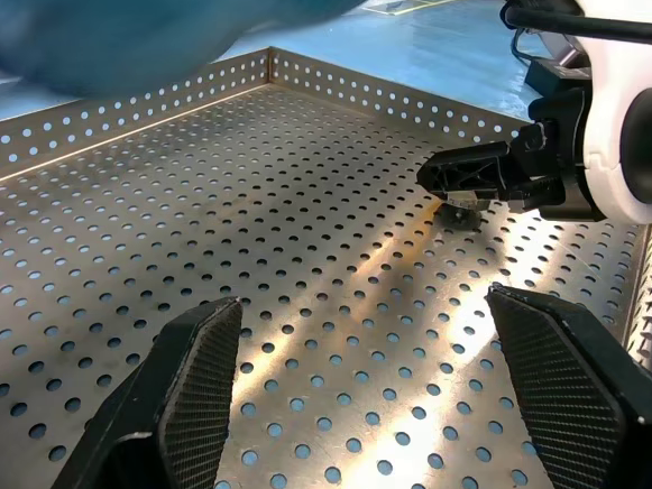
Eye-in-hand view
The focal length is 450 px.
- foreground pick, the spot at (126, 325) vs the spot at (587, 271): spot at (126, 325)
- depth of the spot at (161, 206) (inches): 12.5
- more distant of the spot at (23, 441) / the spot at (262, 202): spot at (262, 202)
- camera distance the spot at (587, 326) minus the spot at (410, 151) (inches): -13.0
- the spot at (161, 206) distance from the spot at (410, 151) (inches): 8.7
